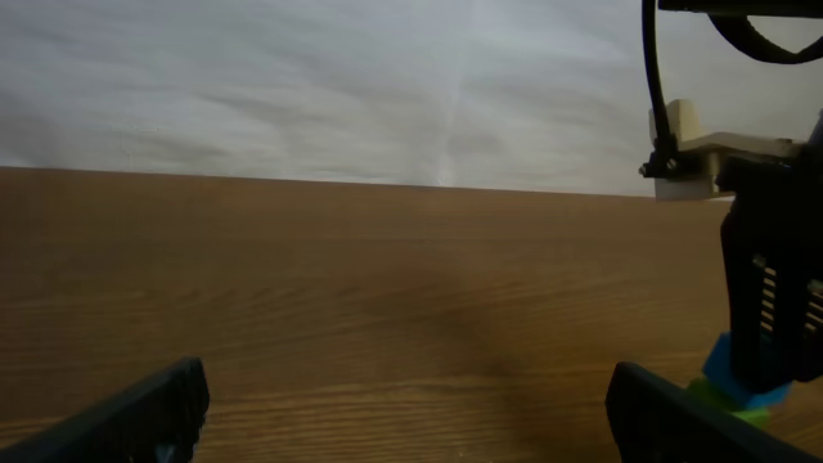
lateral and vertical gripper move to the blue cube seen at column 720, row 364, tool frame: Right: 6.6 inches, then down: 3.6 inches.
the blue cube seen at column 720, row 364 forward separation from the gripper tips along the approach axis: 4.3 inches.
